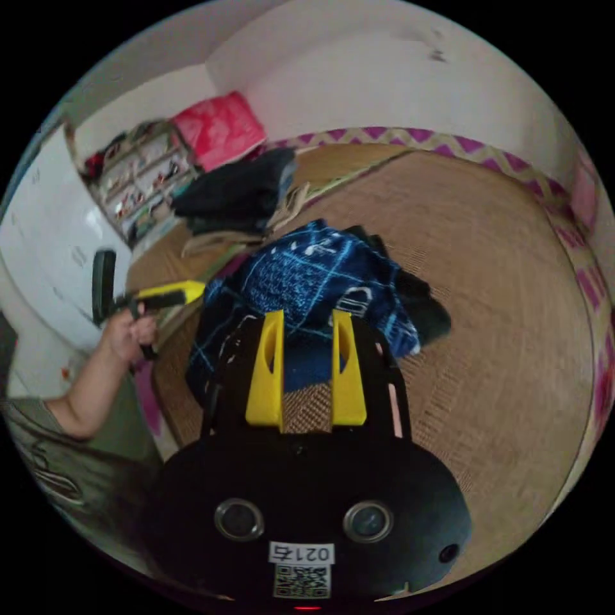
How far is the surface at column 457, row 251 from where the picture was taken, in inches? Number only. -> 11.0
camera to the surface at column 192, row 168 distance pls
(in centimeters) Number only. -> 153.0
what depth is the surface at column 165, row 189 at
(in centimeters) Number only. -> 153.0
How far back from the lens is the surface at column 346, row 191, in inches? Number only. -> 20.0
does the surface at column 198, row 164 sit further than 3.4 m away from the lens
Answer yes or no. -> no
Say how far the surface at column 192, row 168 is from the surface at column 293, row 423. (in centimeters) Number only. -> 270.5
